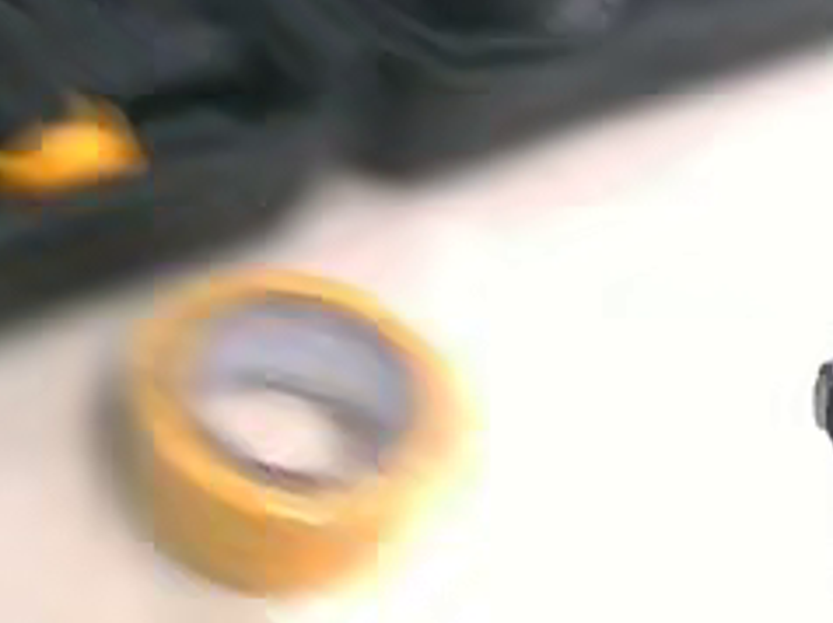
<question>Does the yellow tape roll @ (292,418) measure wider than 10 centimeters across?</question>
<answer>no</answer>
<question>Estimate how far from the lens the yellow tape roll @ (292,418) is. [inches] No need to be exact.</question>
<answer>Its depth is about 8 inches.</answer>
